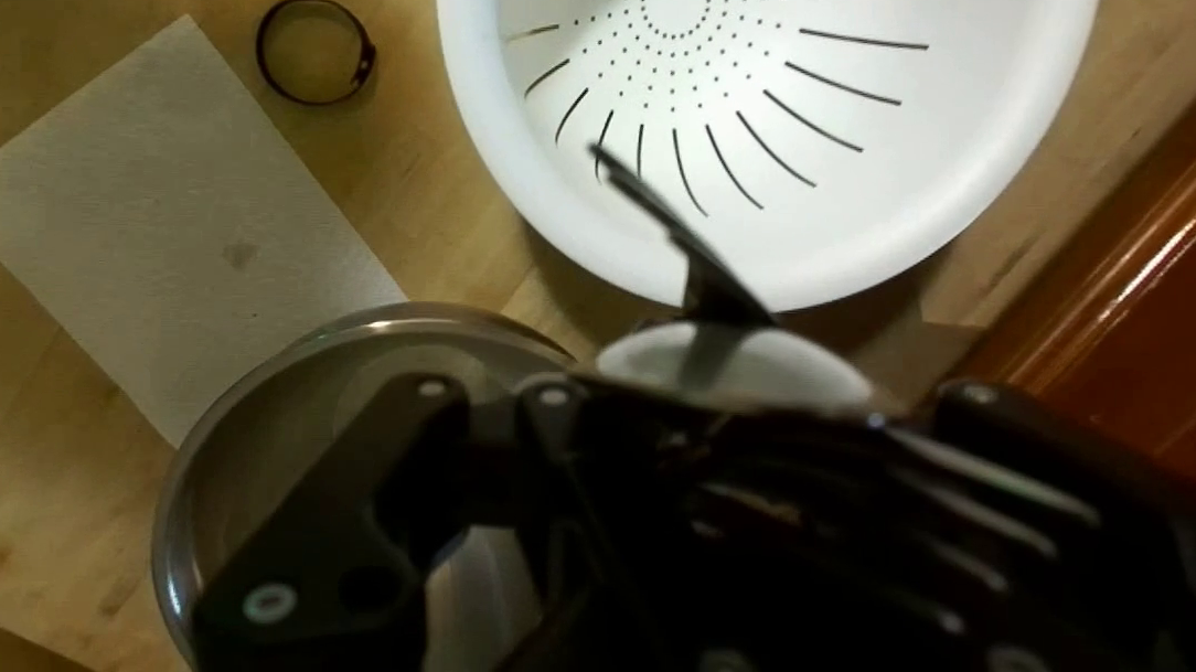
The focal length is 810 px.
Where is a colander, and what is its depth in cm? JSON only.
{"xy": [801, 35], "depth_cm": 45.2}
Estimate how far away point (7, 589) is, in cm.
53.5
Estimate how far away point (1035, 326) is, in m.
0.501
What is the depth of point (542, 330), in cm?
51.7
